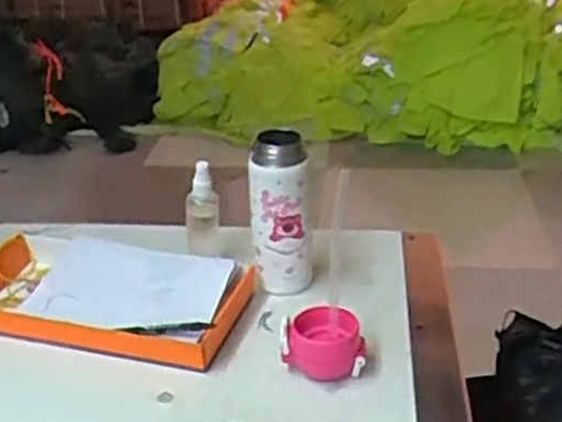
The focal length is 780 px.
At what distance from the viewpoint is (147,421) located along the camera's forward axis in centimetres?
72.6

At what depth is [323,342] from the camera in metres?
0.782

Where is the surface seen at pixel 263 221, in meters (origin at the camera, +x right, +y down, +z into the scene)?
(-0.019, 0.011, 0.857)

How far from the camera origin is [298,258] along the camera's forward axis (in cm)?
89.0

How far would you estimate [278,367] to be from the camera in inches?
30.71

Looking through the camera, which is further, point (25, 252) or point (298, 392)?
point (25, 252)

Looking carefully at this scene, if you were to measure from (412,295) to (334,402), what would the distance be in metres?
0.256

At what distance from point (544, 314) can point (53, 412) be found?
2289mm

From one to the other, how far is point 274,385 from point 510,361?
730mm

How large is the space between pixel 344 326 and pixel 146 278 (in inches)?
10.28

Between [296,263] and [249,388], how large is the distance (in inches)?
7.24

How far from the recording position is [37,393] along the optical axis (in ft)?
2.483

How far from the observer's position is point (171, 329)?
2.569 feet

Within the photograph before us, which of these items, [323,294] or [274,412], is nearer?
[274,412]

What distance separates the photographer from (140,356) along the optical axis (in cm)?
79.2

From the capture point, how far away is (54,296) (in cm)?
85.9

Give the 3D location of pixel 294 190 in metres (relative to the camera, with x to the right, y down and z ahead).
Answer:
(0.014, -0.022, 0.852)

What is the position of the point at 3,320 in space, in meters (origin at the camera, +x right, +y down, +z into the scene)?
(-0.300, 0.118, 0.843)

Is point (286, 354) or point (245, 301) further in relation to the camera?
point (245, 301)

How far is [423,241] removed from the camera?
101.7 cm

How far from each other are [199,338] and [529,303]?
6.955 ft

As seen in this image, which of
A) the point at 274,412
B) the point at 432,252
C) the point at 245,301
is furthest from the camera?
the point at 432,252

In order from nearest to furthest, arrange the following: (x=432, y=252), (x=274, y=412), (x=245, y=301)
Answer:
(x=274, y=412), (x=245, y=301), (x=432, y=252)
